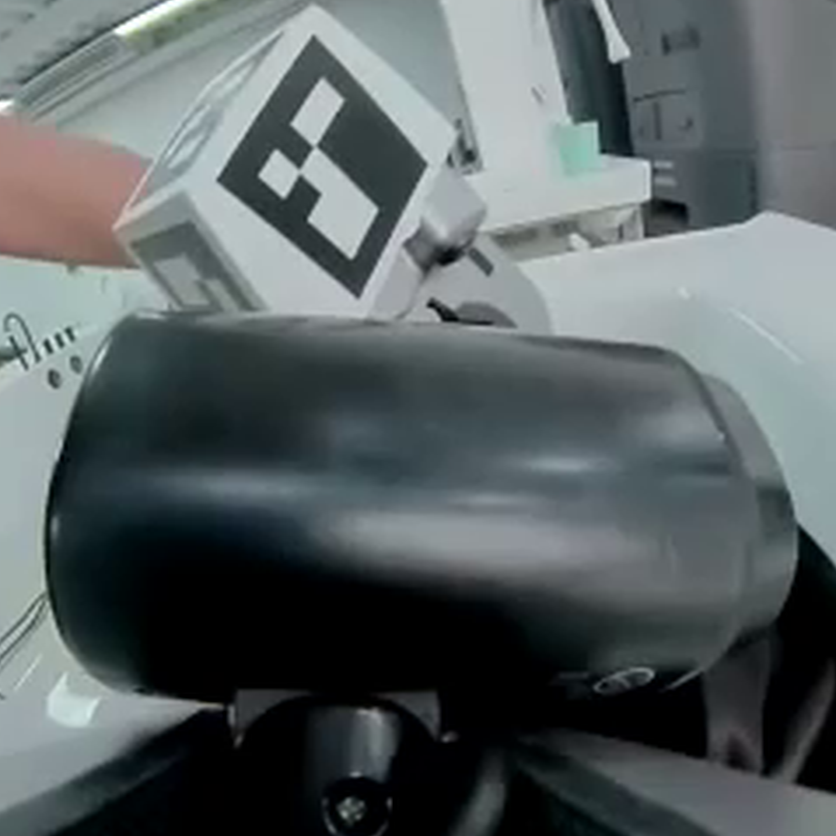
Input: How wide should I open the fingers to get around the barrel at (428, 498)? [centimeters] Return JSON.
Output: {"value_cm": 6.5}
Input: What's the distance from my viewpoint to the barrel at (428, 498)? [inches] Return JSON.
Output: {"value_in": 3.2}
